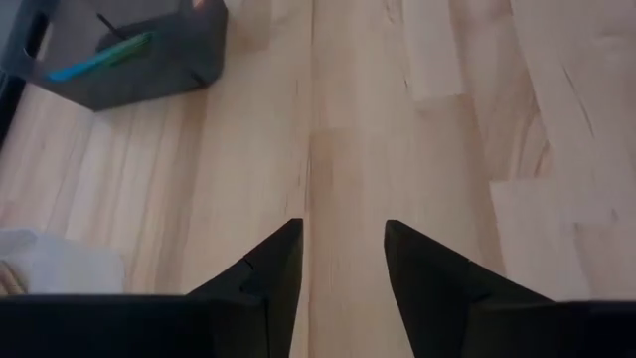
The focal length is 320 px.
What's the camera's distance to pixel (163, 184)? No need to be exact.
roughly 305 millimeters
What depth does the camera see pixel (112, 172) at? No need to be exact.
roughly 324 millimeters
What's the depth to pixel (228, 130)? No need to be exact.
roughly 308 millimeters
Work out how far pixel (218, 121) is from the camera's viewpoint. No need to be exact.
roughly 315 millimeters
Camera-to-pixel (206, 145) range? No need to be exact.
roughly 308 millimeters
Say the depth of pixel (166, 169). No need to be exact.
roughly 310 millimeters
